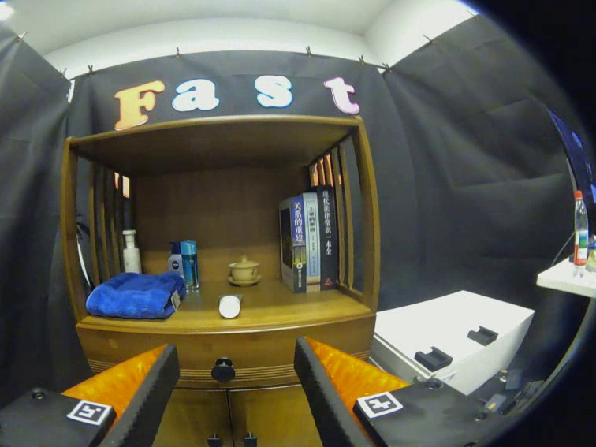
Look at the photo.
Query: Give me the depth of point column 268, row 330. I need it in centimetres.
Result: around 38.6 cm
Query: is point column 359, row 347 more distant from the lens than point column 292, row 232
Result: no
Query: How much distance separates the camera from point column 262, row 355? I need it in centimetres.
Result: around 38.0 cm
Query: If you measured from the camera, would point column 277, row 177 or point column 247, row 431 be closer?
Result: point column 247, row 431
